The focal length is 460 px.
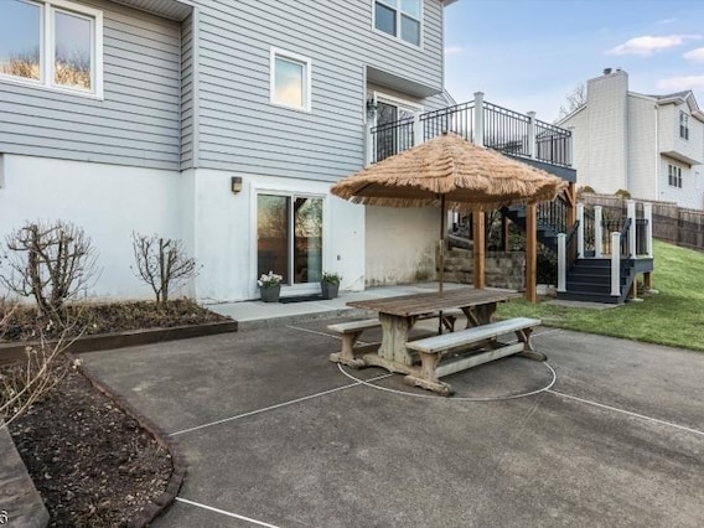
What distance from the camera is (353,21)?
10.7 metres

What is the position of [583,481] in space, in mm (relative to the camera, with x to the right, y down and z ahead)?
(1371, 1293, 2795)

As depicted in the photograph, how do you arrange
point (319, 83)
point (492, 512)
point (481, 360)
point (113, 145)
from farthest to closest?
point (319, 83) > point (113, 145) > point (481, 360) > point (492, 512)

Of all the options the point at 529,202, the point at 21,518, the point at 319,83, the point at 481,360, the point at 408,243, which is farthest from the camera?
the point at 408,243

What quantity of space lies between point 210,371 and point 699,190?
1367 inches

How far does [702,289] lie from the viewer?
1194cm

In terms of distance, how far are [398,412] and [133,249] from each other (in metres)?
6.12

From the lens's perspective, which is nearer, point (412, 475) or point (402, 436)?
point (412, 475)

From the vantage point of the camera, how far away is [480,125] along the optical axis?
9741 millimetres

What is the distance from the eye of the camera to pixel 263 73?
29.7 feet

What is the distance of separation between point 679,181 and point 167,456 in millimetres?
32008

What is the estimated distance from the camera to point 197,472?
279 centimetres

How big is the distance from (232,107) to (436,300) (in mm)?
5685

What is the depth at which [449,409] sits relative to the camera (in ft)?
12.9

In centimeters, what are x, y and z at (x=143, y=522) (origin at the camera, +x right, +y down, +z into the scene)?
(-102, 126, 223)

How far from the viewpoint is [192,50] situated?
8122 mm

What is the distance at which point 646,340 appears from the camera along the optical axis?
6615 millimetres

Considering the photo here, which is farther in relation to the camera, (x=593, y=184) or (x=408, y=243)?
(x=593, y=184)

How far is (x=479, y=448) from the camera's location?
3212mm

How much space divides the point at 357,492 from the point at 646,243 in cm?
1120

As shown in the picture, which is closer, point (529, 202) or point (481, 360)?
point (481, 360)

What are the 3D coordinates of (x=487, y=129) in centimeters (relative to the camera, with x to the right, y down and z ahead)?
(296, -294, 1022)

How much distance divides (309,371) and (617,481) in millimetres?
2969
